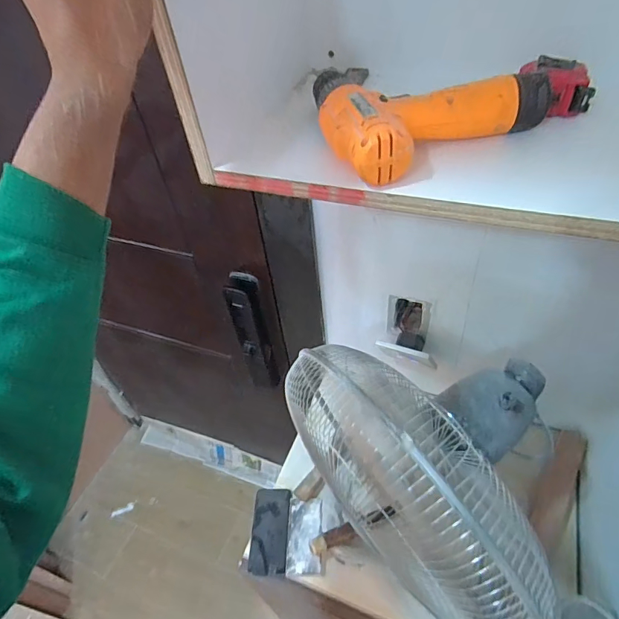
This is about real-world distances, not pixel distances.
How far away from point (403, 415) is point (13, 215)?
0.473m

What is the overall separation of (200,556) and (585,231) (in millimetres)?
1952

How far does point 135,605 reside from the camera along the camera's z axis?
171.8 centimetres

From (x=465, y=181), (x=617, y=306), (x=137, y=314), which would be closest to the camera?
(x=465, y=181)

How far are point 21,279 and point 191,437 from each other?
1.931m

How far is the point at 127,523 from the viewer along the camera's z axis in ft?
6.233

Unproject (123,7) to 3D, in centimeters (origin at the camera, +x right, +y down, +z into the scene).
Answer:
(-10.6, -17.2, 24.4)

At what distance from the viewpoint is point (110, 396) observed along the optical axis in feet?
6.407

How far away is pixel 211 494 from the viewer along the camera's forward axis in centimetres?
192.1

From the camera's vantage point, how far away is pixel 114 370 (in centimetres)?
186.5

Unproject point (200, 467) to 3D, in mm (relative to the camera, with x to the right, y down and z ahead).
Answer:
(-511, 742, 2006)

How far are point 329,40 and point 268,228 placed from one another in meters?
0.373

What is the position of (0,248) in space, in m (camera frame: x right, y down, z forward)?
(-0.179, -0.035, 0.247)

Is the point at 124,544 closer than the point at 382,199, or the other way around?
the point at 382,199

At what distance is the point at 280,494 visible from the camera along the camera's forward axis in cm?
90.7

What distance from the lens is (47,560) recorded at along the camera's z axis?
5.901ft

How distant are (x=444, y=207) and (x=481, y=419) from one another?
0.326 metres

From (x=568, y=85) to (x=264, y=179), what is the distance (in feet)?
1.001

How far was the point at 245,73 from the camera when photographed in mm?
525

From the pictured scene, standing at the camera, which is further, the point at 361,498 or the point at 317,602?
the point at 317,602

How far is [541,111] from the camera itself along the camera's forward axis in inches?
15.78

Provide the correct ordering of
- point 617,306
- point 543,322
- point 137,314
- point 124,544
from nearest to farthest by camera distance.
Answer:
point 617,306 → point 543,322 → point 137,314 → point 124,544
